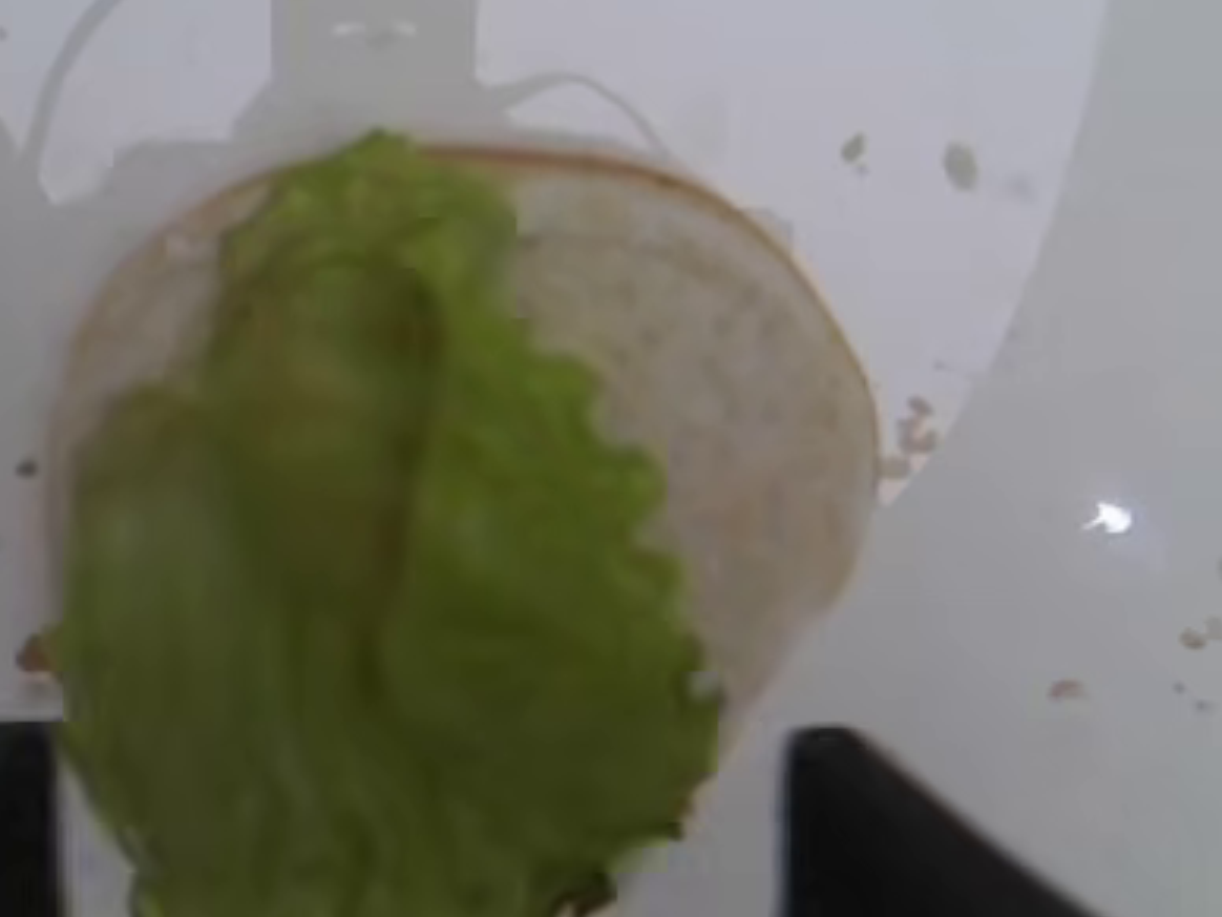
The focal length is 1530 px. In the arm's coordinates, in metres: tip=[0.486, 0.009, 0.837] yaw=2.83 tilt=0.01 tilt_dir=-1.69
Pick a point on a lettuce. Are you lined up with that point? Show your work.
Lettuce: pixel (370, 628)
Where the gripper would land: (421, 764)
Gap right in the image ≈ -0.005 m
Gap up in the image ≈ 0.012 m
Image right, in the arm's axes = (cos(yaw), sin(yaw)) = (cos(2.83), sin(2.83)) = (-0.952, 0.307)
Image up, in the arm's axes = (-sin(yaw), cos(yaw)) = (-0.307, -0.952)
Move = gap right × image right + gap up × image up = -0.005 × (-0.952, 0.307) + 0.012 × (-0.307, -0.952) = (0.001, -0.013) m
Goal = tip + move = (0.486, 0.009) + (0.001, -0.013) = (0.487, -0.004) m
Distance to move = √(0.001² + (-0.013)²) = 0.013 m
Lined up (within 0.02 m)? 0.013 < 0.02, so yes
